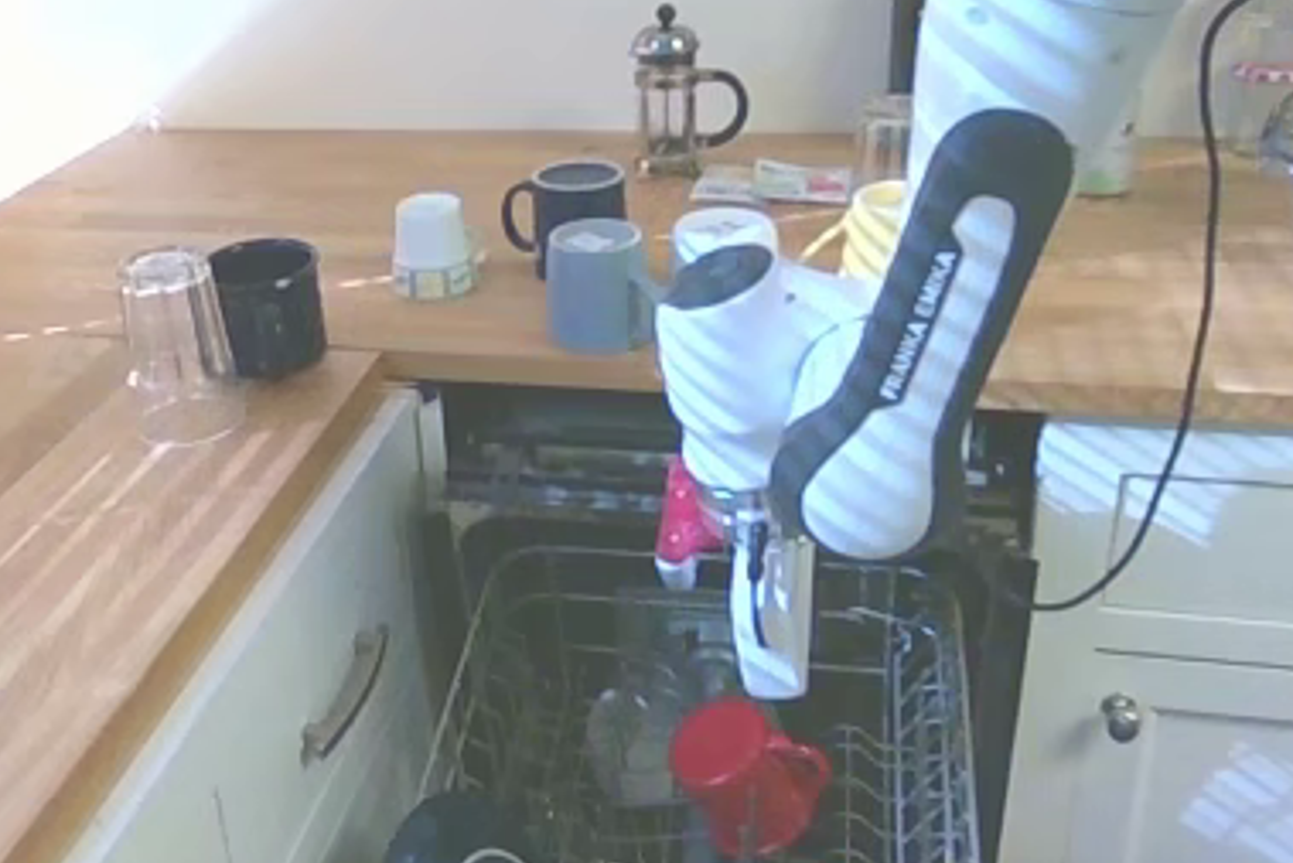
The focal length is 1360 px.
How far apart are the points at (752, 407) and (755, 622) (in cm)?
12.6
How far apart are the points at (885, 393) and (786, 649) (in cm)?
21.2
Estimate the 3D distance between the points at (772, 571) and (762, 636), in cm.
4.1
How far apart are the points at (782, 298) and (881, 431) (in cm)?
11.8
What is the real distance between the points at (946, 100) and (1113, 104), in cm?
7.3
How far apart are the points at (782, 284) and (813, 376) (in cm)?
5.8
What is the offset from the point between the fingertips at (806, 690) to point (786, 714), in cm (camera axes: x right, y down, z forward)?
-2.8, -0.1, -5.8
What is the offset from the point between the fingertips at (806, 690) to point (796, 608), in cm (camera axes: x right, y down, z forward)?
-3.5, -8.3, -11.3
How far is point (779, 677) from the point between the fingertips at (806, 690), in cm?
15.5
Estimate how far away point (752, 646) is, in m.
0.809
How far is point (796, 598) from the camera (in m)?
0.844
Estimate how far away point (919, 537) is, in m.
0.691
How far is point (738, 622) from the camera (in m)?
0.807
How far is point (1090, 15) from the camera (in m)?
0.594
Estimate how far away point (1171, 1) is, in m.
0.593
